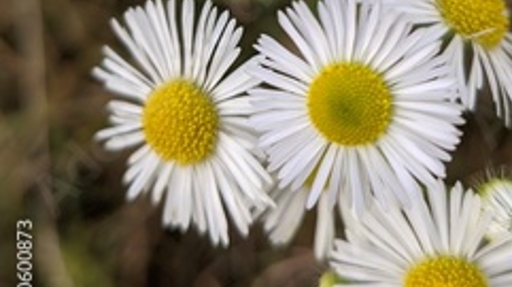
### is the daisy flower at (185, 115) further away than 9.7 cm from cam
Return a boolean.
True

### Estimate how far from the lens the point at (383, 30) is. Roughly is fine.
12 cm

### what is distance of the point at (202, 32) to the camera
Roughly is fine.
13 cm

### how far away is the point at (321, 77) from the camera in this shot
Roughly is fine.
13 cm

### camera to the point at (132, 115) distance pls
Roughly is fine.
14 cm

